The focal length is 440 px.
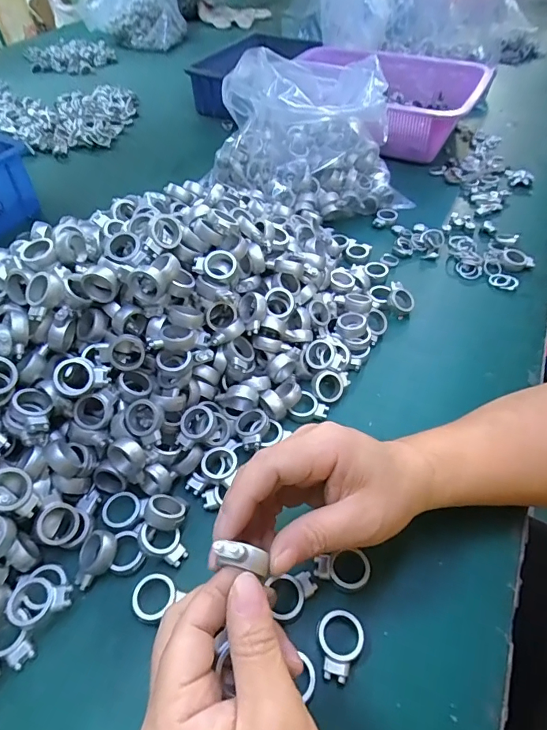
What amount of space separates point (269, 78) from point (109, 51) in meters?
0.78

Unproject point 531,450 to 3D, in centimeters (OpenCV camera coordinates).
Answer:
(15.8, 5.2, 27.0)

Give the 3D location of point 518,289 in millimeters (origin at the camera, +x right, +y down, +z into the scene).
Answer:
(250, -77, 448)

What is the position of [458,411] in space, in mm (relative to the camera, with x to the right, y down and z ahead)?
(152, 38, 360)

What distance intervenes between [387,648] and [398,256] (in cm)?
37.7

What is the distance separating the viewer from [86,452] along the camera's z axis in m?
0.30

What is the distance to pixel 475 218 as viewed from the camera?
52.8 centimetres

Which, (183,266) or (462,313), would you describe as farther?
(462,313)

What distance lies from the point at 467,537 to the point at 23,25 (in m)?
2.81

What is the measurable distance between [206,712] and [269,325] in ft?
0.85

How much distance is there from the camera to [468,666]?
24.8 cm

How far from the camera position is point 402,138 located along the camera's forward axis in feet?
1.95

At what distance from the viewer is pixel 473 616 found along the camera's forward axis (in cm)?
26.5

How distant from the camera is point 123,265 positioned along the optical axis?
0.32 meters

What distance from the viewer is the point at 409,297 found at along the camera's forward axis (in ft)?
1.42

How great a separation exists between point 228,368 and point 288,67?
39.8 cm

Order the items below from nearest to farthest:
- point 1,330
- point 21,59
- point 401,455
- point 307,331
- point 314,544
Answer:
point 314,544
point 401,455
point 1,330
point 307,331
point 21,59

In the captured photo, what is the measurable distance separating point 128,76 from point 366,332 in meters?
0.87

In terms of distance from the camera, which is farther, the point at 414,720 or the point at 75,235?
the point at 75,235

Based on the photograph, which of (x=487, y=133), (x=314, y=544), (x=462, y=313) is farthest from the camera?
(x=487, y=133)

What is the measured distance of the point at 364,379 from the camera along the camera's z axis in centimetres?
38.2

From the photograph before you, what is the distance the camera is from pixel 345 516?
0.728ft

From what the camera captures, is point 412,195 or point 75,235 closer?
point 75,235
